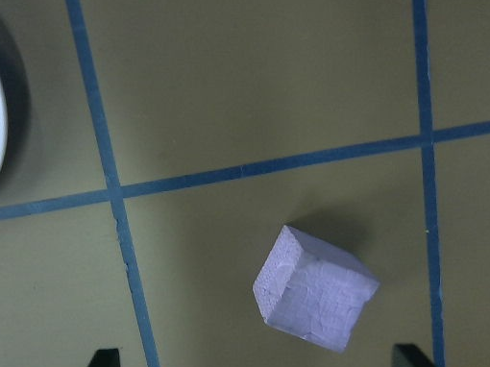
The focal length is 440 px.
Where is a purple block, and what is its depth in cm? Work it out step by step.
Location: (314, 287)
Edges: (263, 266), (359, 314)
Size in pixels = √((359 - 263)² + (314 - 266)²) = 107 px
Actual size ≈ 7.8 cm
Distance from the camera = focal length · actual size / size in pixels = 440 · 7.8 / 107 = 32.1 cm
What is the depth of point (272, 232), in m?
0.35
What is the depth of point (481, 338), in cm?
37.8
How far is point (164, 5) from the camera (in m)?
0.31
